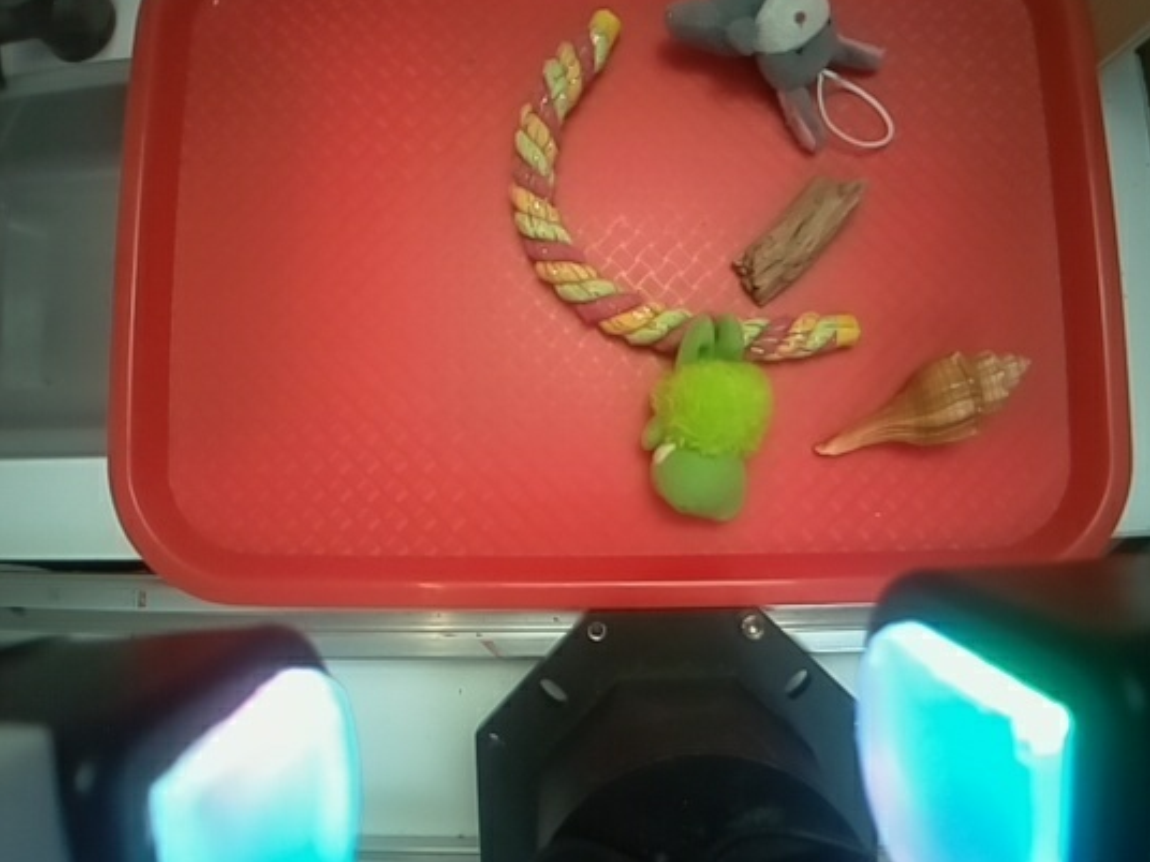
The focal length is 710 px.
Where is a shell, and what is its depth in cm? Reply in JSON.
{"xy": [940, 399], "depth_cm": 26.5}
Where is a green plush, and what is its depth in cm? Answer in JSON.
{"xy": [706, 427], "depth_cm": 25.6}
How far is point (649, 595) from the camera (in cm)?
26.6
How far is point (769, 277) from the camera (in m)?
0.284
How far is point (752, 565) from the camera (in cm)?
27.7
